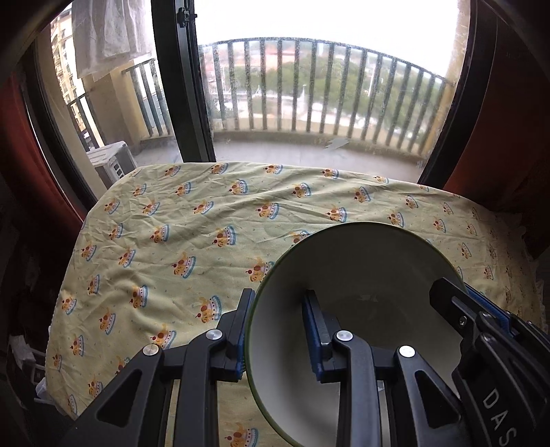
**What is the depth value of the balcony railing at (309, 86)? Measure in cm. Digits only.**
44.7

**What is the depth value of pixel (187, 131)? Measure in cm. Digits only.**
49.9

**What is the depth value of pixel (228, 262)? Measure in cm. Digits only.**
29.5

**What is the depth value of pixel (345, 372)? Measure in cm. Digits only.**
6.4

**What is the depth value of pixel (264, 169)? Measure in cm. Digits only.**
41.8

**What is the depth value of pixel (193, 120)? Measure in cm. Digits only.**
47.7

